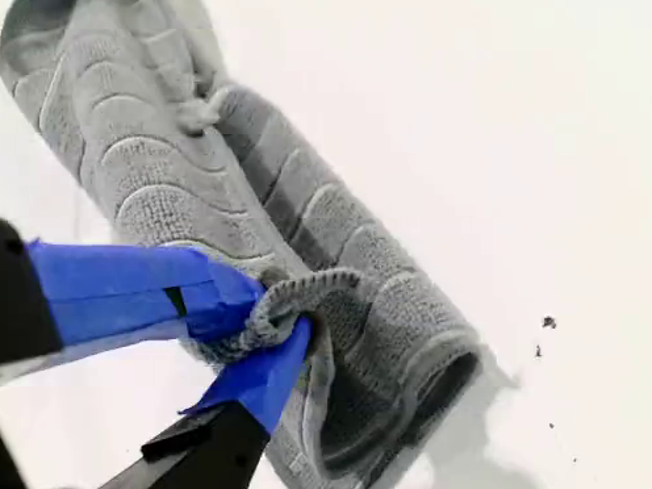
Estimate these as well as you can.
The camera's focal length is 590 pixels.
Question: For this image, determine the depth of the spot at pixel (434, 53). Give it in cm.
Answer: 21.1 cm

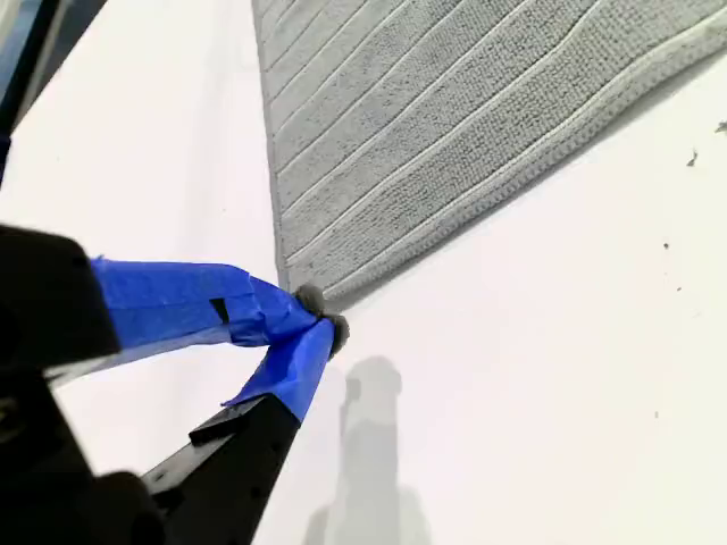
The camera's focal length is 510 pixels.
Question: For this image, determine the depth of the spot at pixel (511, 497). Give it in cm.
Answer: 12.1 cm

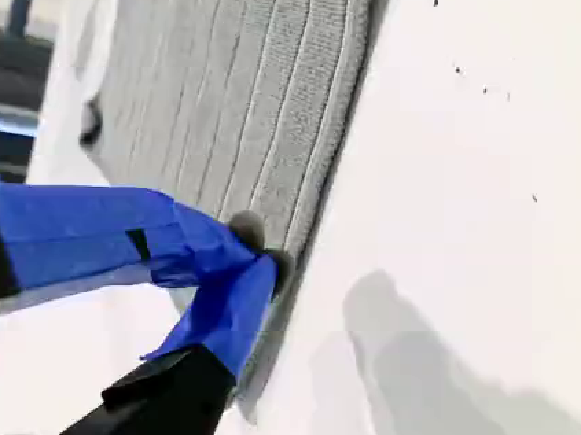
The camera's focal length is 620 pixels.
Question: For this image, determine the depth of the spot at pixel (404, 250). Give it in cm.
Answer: 14.5 cm

